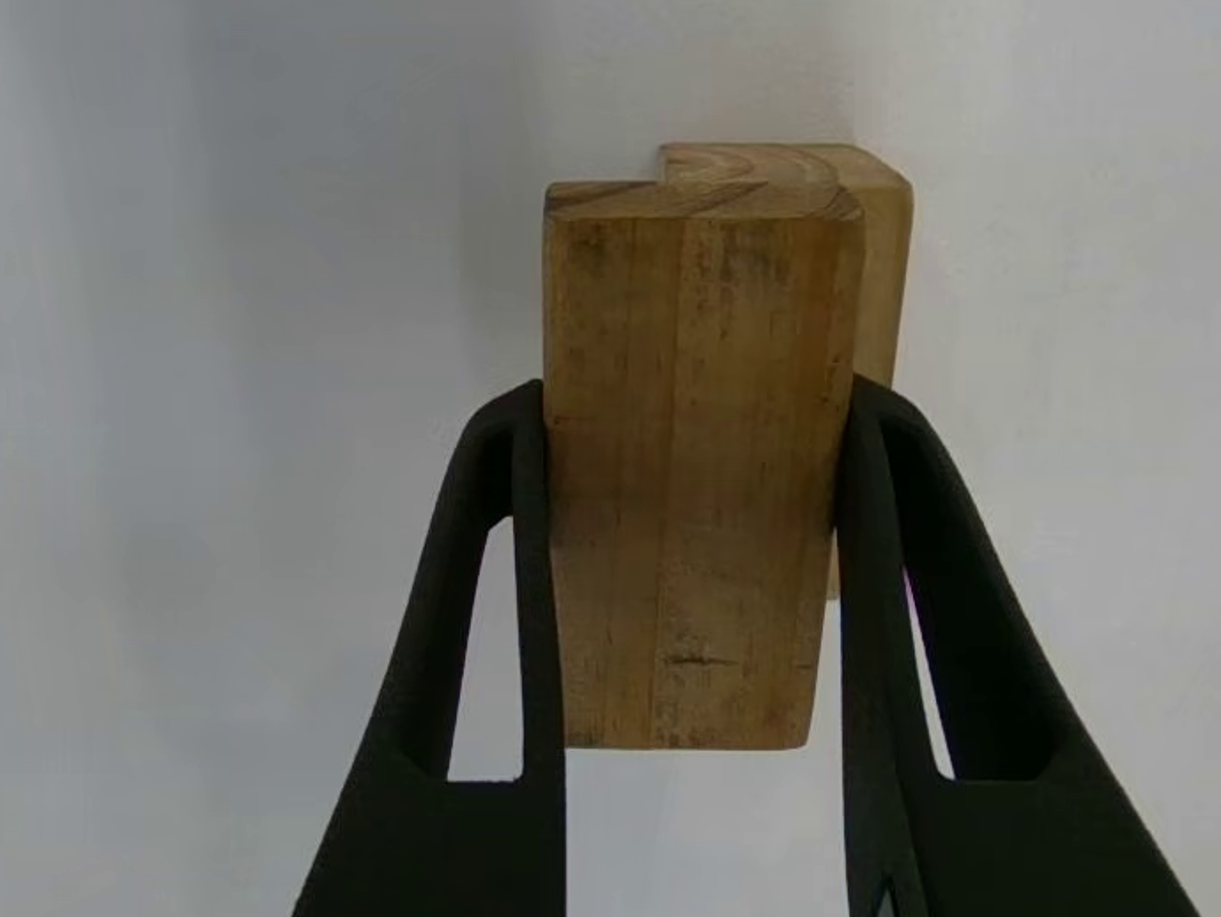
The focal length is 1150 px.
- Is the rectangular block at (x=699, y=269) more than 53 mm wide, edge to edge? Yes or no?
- no
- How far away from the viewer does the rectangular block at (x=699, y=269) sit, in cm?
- about 12.4 cm
